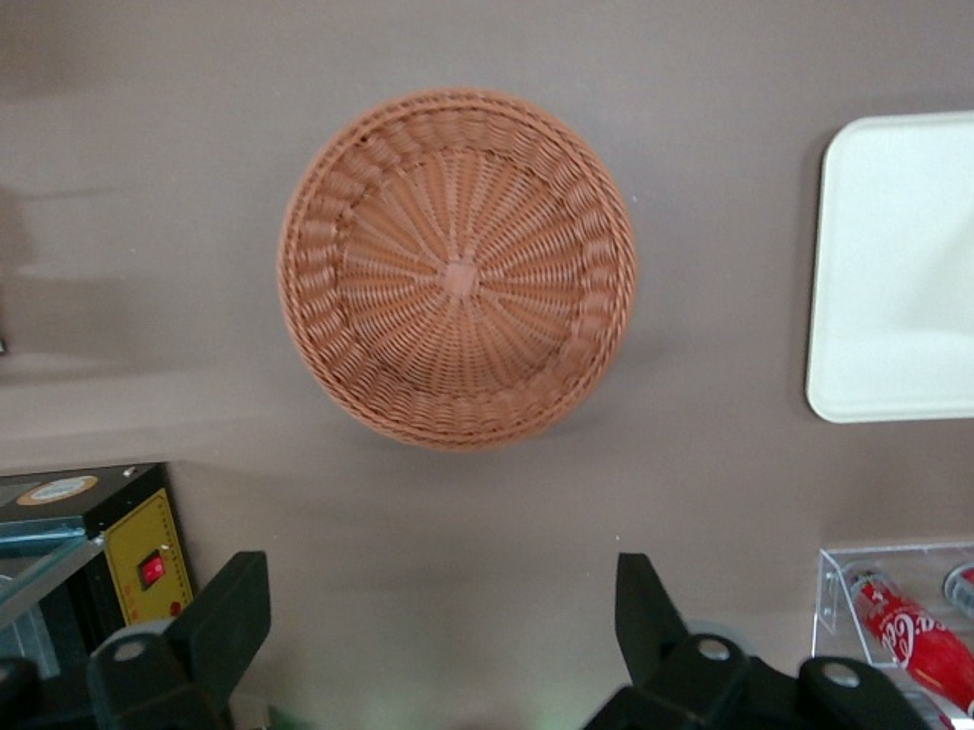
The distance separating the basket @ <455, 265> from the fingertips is 38.6 cm.
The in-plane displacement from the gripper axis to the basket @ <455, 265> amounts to 1.7 cm left and 8.6 cm up.
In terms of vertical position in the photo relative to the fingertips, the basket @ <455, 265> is further up.
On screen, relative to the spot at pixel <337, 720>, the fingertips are higher.
